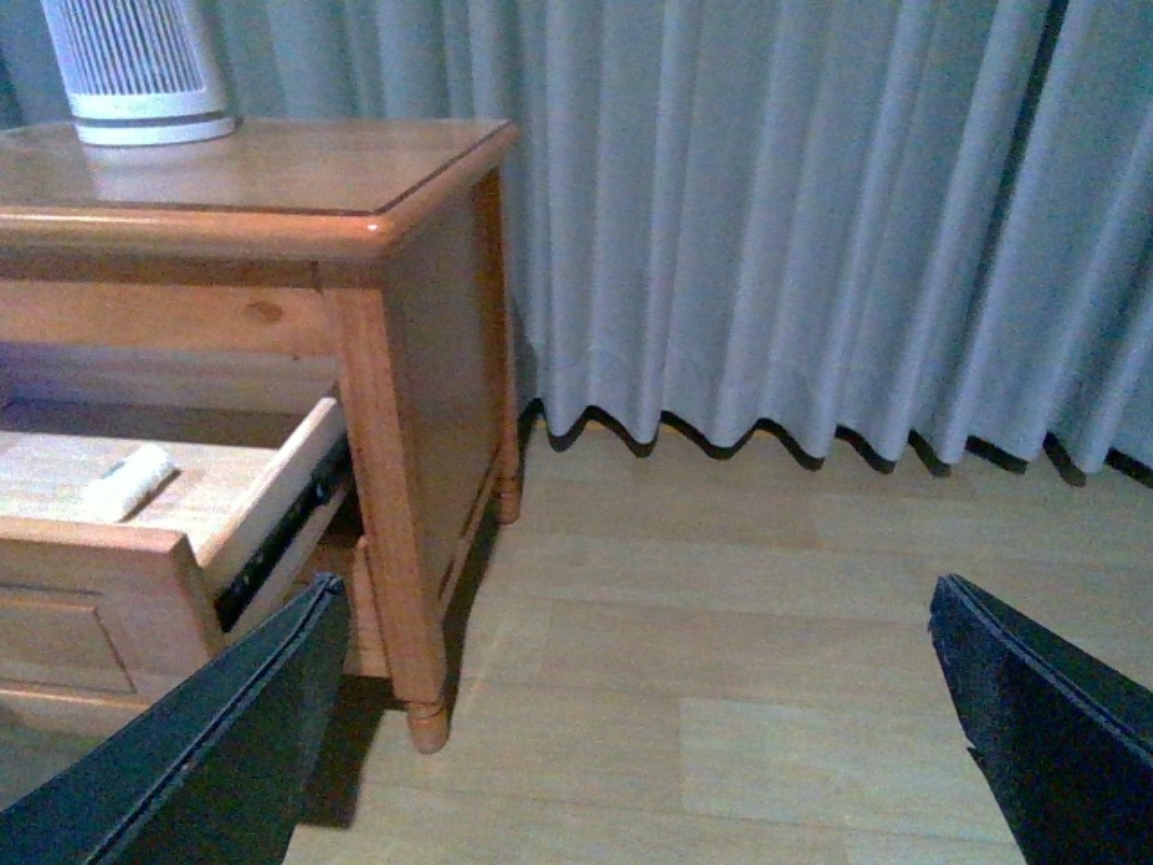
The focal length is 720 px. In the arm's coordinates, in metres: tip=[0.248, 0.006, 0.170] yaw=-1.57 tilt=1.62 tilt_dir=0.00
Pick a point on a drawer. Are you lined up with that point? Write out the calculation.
Drawer: pixel (114, 611)
Spot straight below the gripper: below the picture
Error right in the picture ≈ -0.227 m
Error up in the picture ≈ 0.176 m
Picture right, in the arm's axes = (cos(yaw), sin(yaw)) = (cos(-1.57), sin(-1.57)) = (0.001, -1.000)
Picture up, in the arm's axes = (-sin(yaw), cos(yaw)) = (1.000, 0.001)
Move = error right × picture right + error up × picture up = -0.227 × (0.001, -1.000) + 0.176 × (1.000, 0.001) = (0.176, 0.227) m
New position = tip + move = (0.248, 0.006) + (0.176, 0.227) = (0.424, 0.233) m
Distance to move = √(0.176² + 0.227²) = 0.287 m
Lined up (within 0.02 m)? 0.287 ≥ 0.02, so no
